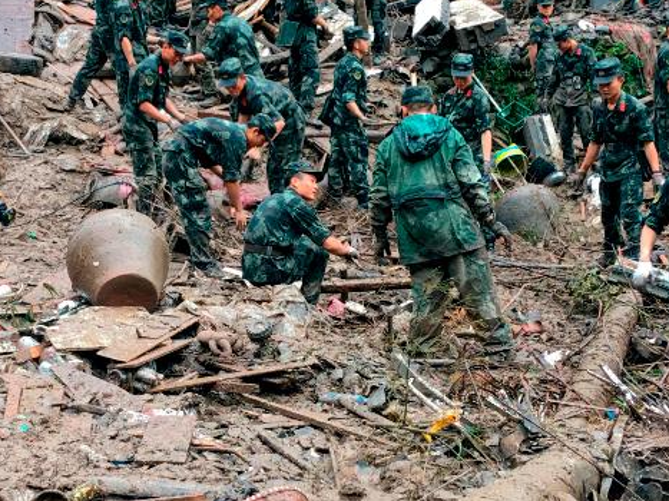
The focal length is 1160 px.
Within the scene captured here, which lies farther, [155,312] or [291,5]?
[291,5]

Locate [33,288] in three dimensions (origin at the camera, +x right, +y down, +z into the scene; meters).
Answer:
(-2.17, 0.27, 8.19)

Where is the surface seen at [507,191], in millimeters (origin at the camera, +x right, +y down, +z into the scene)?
(1724, -588, 11772)

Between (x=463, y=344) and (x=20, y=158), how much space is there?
5702mm

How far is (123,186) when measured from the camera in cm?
1012

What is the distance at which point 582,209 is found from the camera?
1203cm

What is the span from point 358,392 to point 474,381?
0.69 metres

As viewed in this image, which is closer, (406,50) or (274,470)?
(274,470)

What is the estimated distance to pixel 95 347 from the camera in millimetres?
6861

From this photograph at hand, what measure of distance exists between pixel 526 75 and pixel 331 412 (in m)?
9.53

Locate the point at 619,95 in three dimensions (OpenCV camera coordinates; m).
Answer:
(2.37, -1.29, 9.92)

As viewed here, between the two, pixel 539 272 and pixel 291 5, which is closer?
pixel 539 272

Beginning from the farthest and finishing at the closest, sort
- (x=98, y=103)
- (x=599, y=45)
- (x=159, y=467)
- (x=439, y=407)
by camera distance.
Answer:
(x=599, y=45), (x=98, y=103), (x=439, y=407), (x=159, y=467)

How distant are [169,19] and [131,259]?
363 inches

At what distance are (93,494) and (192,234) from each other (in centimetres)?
423

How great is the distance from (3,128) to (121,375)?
564cm

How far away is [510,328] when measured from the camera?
7.89 metres

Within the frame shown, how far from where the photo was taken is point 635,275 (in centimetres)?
807

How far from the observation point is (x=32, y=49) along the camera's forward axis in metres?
12.8

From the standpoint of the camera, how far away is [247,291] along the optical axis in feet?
27.7

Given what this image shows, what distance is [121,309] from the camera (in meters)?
7.48

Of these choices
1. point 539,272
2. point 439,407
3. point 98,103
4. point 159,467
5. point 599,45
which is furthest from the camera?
point 599,45

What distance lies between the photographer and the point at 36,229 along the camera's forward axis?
387 inches
